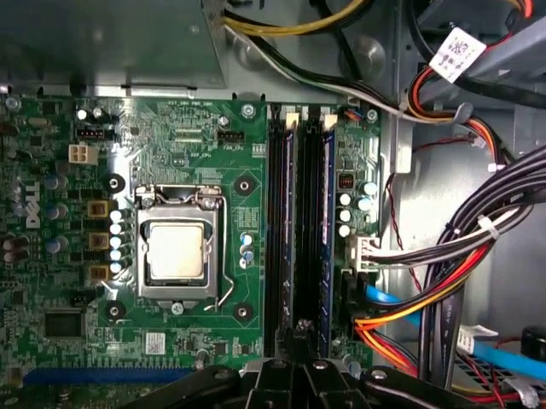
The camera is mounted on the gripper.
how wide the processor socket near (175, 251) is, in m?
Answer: 0.050
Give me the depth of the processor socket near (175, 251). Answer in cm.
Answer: 19.3
